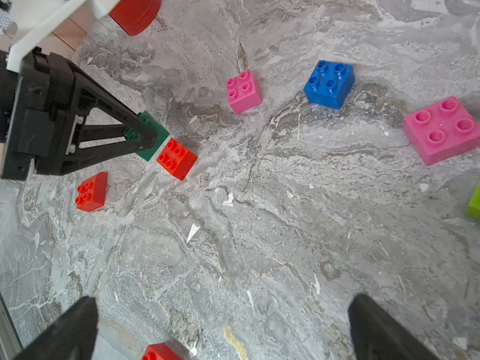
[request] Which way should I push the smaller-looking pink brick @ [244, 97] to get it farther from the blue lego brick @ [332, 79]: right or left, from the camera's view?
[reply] left
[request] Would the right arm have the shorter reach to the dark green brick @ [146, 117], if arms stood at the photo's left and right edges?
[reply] no
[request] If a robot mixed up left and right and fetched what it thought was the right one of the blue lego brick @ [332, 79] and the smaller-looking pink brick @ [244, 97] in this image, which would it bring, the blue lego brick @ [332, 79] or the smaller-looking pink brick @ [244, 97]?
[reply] the smaller-looking pink brick
